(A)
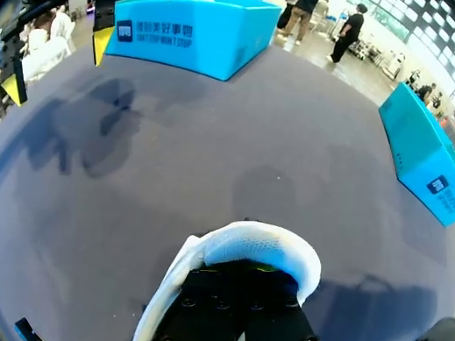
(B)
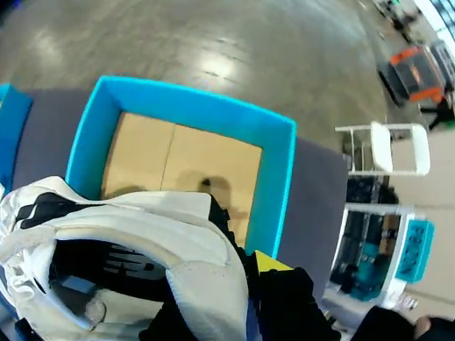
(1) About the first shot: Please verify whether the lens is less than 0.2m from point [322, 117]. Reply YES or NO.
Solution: NO
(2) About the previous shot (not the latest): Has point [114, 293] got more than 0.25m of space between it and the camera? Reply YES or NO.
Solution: NO
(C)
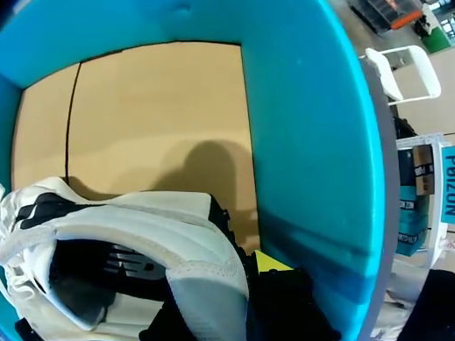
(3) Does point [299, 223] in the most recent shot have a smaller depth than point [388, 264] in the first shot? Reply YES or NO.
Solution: YES
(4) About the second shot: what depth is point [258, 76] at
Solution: around 1.386m
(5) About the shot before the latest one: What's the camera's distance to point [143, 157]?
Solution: around 0.377m
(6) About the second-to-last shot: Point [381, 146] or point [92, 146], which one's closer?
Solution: point [92, 146]
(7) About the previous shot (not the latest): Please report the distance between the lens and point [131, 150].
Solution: around 0.372m
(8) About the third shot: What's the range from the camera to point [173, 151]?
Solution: around 0.172m
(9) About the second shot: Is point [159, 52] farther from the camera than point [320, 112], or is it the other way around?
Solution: point [320, 112]
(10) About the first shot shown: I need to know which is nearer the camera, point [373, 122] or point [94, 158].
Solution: point [94, 158]
